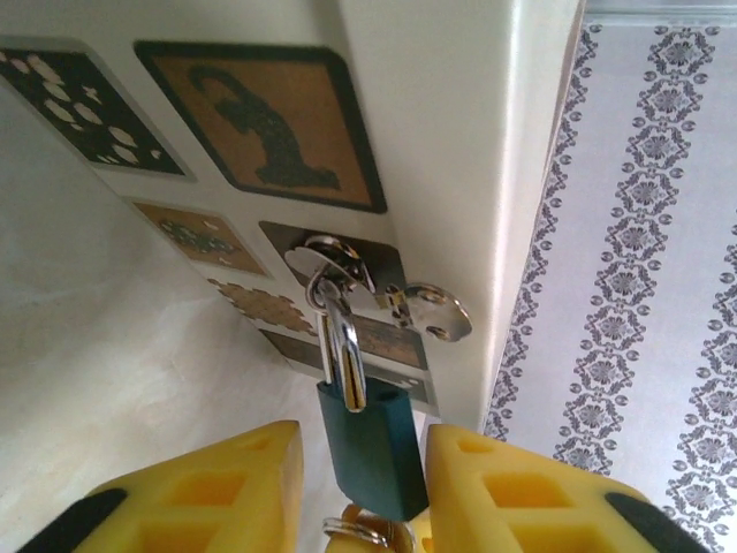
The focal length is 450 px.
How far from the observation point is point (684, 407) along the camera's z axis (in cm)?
55.6

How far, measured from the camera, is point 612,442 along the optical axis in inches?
22.88

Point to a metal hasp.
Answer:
[432, 311]

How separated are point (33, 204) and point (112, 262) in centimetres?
2.2

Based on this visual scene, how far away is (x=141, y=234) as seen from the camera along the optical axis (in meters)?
0.11

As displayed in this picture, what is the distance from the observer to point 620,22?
592 millimetres

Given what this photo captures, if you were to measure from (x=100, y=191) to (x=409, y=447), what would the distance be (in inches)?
3.27

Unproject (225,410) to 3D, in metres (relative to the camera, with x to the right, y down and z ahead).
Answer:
(-0.047, 0.045, 0.158)

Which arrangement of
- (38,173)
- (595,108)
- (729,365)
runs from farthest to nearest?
1. (595,108)
2. (729,365)
3. (38,173)

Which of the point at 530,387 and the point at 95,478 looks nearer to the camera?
the point at 95,478

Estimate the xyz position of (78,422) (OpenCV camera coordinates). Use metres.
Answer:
(-0.065, 0.033, 0.103)

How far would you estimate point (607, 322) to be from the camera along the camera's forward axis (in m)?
0.59

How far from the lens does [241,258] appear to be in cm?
10.6

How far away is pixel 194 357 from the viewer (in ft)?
0.45

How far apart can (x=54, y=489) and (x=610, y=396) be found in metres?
0.63

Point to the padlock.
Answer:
[369, 444]

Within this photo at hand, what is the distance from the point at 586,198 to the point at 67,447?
63.9 centimetres

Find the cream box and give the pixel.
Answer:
(461,138)

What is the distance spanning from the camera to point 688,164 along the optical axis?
0.56 m

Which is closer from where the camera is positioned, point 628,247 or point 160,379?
point 160,379
